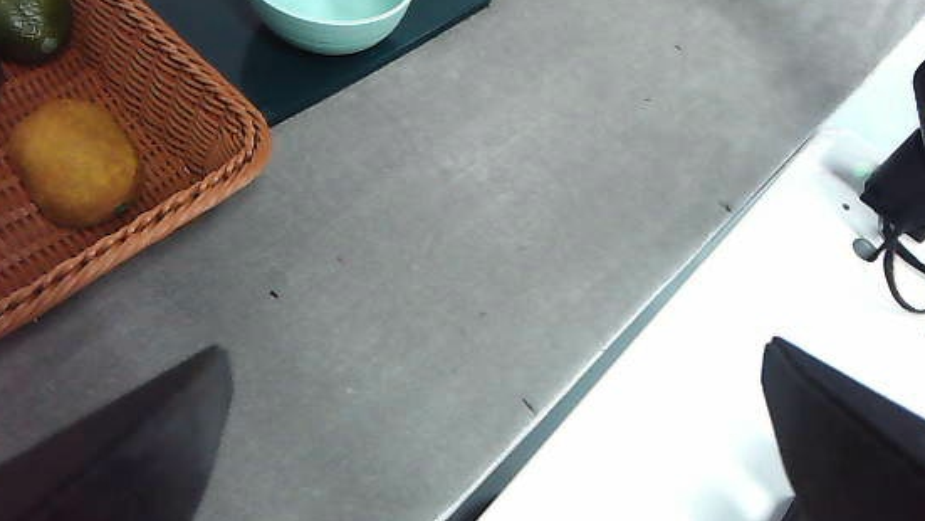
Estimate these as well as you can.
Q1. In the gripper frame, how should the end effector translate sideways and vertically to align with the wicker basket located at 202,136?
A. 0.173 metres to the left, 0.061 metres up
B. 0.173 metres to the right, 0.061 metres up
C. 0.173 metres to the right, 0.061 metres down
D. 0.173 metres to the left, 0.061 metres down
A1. D

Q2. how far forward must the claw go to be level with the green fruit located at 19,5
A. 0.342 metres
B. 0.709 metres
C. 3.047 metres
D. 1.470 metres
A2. A

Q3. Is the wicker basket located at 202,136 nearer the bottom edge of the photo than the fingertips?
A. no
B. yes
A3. A

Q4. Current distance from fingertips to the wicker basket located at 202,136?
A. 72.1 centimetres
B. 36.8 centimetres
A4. B

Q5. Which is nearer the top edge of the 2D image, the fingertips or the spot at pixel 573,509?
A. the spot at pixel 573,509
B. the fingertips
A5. B

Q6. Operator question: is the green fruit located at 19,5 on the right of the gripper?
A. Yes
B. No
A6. B

